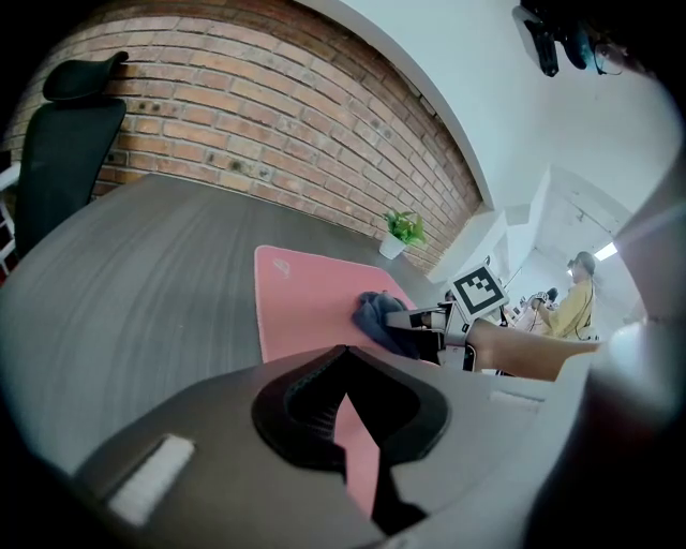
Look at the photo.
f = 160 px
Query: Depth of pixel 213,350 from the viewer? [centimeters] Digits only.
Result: 12.8
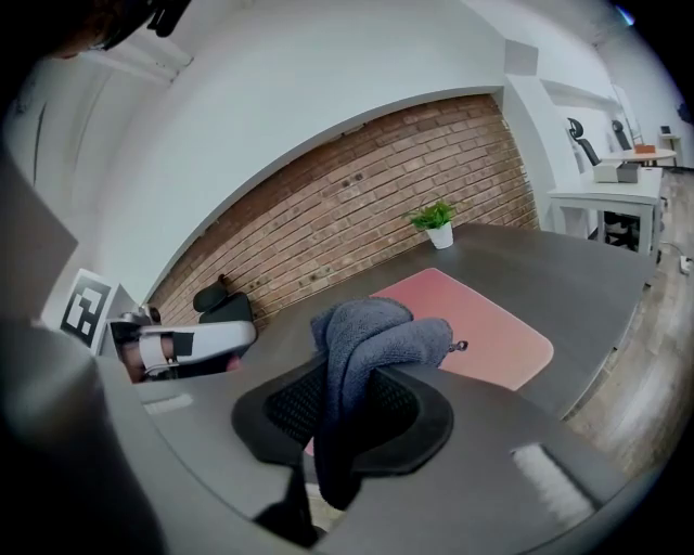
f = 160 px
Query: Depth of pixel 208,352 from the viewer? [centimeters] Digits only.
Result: 10.4
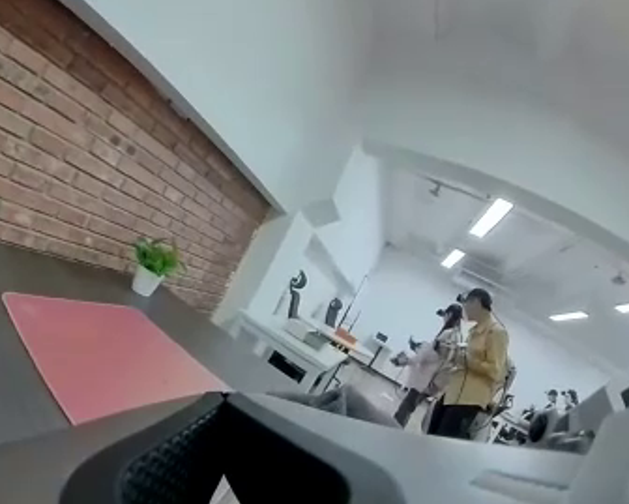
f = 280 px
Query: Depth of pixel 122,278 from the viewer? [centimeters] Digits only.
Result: 86.4
